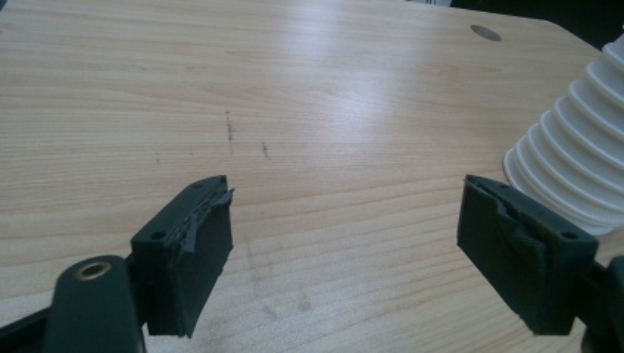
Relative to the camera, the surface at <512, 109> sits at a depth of 32.7 cm.
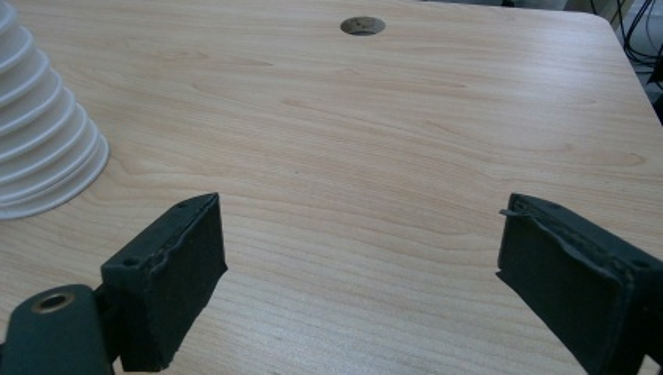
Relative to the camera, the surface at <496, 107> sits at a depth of 26.5 cm.
